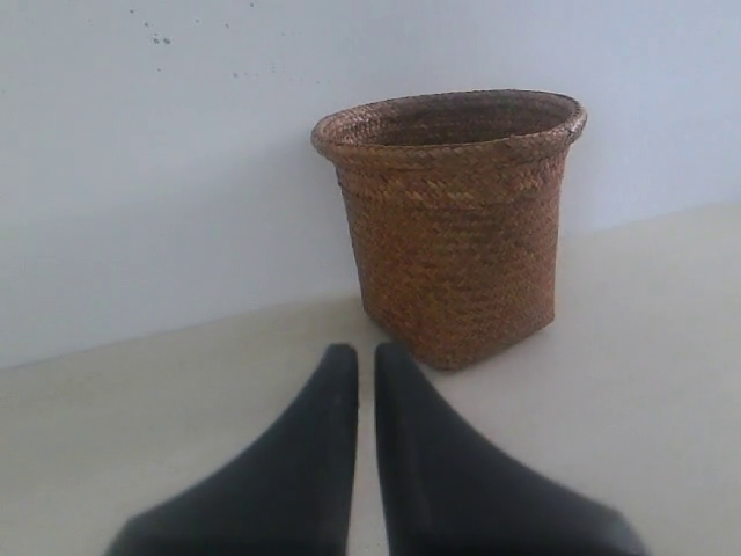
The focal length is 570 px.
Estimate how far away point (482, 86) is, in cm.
69.5
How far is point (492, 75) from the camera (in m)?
0.693
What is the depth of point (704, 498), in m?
0.388
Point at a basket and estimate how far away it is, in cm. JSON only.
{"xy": [452, 255], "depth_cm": 48.1}
